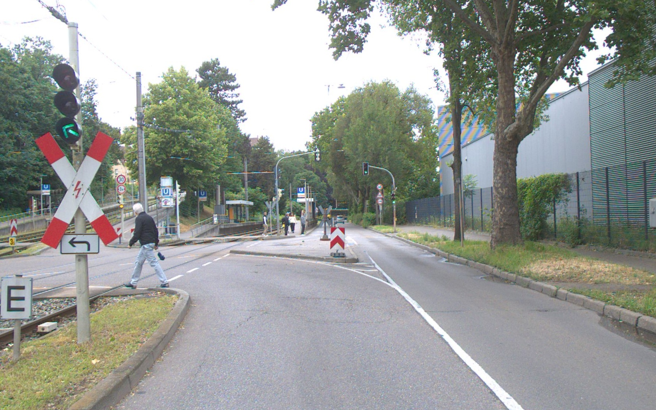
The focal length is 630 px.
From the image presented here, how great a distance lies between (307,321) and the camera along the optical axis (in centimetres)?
912

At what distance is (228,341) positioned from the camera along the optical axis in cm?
765

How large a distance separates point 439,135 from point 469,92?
47.5 m

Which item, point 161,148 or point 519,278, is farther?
point 161,148

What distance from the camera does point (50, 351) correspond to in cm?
678

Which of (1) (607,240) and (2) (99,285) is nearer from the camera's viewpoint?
(2) (99,285)

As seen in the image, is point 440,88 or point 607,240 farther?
point 440,88

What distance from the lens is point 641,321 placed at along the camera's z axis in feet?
30.1

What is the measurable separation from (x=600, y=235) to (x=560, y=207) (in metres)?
3.06

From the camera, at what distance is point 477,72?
2327 centimetres

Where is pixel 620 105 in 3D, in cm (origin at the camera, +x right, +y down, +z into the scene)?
(1205, -392, 2588)

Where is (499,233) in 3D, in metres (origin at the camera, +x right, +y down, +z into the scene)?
(5.20, 0.83, 19.10)

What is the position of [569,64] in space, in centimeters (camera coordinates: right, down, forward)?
(726, -403, 1890)

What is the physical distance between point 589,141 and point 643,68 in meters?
16.0

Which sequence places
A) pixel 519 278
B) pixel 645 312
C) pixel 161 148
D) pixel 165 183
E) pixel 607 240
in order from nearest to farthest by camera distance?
1. pixel 645 312
2. pixel 519 278
3. pixel 607 240
4. pixel 165 183
5. pixel 161 148

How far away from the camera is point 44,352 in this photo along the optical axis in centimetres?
672

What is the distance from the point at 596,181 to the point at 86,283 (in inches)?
650

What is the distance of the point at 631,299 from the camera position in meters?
9.86

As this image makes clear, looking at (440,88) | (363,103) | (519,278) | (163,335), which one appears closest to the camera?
(163,335)

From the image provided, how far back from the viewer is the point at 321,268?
18443 mm

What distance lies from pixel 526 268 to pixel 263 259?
390 inches

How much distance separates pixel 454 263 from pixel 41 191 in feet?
234

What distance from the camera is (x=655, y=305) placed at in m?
9.18
